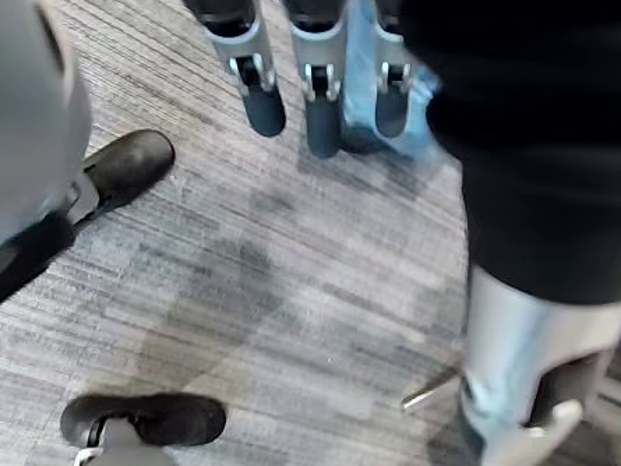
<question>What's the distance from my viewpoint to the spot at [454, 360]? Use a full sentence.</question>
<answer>The range from the camera to the spot at [454, 360] is 72.0 cm.</answer>
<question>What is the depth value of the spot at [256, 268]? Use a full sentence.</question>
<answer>In this image, the depth of the spot at [256, 268] is roughly 61.6 cm.</answer>
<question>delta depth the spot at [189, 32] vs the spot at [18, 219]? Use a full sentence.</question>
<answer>Relative to the camera, the spot at [189, 32] is deeper than the spot at [18, 219] by 33.4 cm.</answer>
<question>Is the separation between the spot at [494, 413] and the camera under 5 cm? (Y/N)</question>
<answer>N.</answer>
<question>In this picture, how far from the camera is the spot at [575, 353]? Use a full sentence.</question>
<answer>The estimated depth of the spot at [575, 353] from the camera is 5.9 cm.</answer>
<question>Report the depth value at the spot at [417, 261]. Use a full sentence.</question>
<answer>The spot at [417, 261] lies at roughly 68.6 cm from the camera.</answer>
